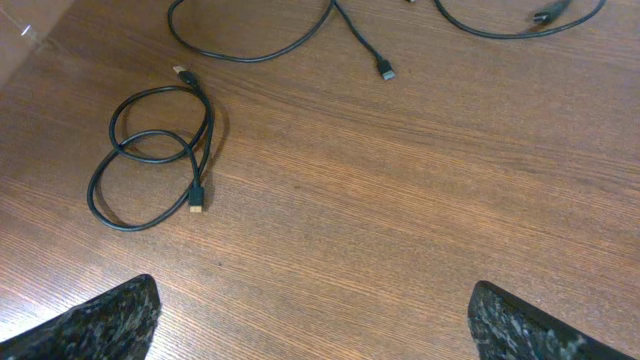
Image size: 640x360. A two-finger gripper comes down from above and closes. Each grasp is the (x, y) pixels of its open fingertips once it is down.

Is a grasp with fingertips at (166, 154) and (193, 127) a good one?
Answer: Yes

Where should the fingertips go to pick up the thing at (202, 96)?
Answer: [[162, 149], [190, 128]]

